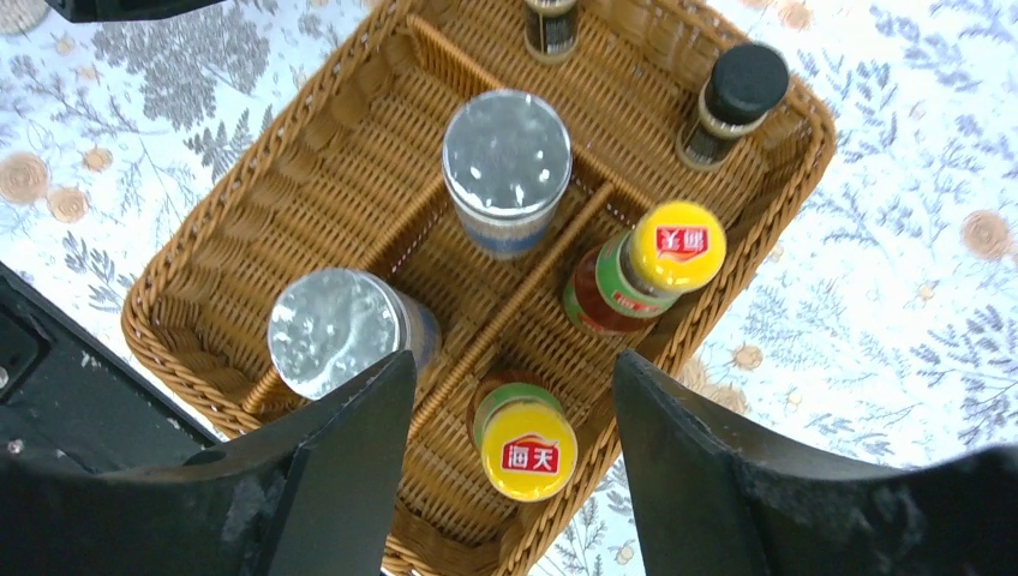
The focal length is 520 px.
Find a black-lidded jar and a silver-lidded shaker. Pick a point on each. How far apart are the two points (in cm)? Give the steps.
Black-lidded jar: at (743, 90), depth: about 27.5 cm
Silver-lidded shaker: at (507, 150), depth: about 22.7 cm
Gap across the image: about 13.4 cm
Depth gap = 27.5 - 22.7 = 4.8 cm
Total distance = sqrt(gap across the image^2 + depth gap^2) = sqrt(13.4^2 + 4.8^2) = 14.2 cm
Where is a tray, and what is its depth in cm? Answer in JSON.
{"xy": [330, 198], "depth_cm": 37.5}
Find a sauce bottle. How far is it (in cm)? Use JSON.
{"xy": [659, 261], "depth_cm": 18.4}
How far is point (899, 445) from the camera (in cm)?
37.7
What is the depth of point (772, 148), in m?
0.374
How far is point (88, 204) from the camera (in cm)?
38.0
